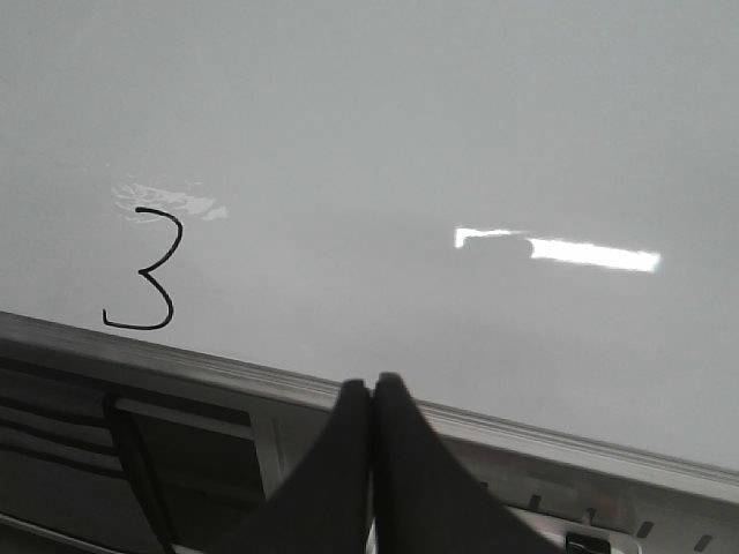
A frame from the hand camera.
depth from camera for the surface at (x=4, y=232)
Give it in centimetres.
Roughly 41.3 centimetres.
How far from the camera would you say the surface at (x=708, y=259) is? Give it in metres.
Roughly 0.308 metres.
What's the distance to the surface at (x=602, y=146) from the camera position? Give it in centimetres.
Roughly 31.5 centimetres.
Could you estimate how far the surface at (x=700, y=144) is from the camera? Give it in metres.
Roughly 0.303 metres.
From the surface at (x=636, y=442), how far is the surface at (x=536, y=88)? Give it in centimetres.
Roughly 20.9 centimetres.
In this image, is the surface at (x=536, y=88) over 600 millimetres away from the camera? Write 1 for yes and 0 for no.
0
